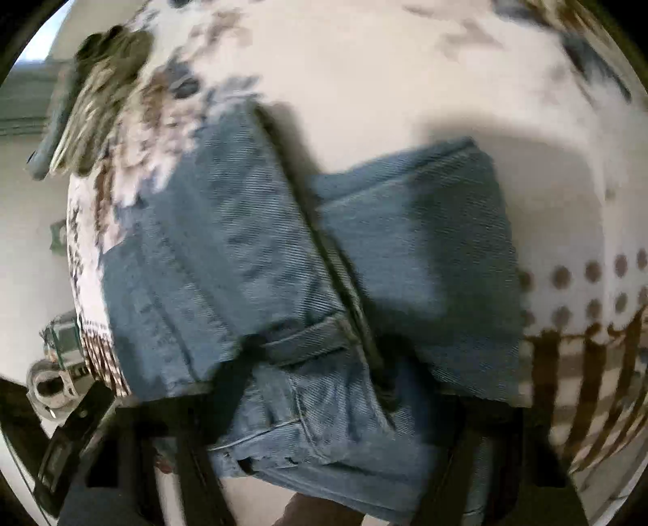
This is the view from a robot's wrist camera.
- Of the two, the point at pixel (284, 263) and the spot at pixel (154, 295), which is closest to the camera? Answer in a sentence.
- The point at pixel (284, 263) is closer.
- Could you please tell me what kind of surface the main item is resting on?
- It is resting on a pale fabric surface with a floral and brown pattern, which looks like a bed.
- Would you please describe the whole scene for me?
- A blue denim garment lies partly folded on a pale, patterned fabric surface, with dark gripper jaws reaching in from the bottom edge. Some rolled or folded fabric in grey-green tones sits at the upper left. Along the left side, a pale floor and a few objects can be seen beyond the edge of the surface.
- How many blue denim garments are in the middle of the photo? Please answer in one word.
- One
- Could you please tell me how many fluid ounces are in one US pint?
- 16 US fluid ounces
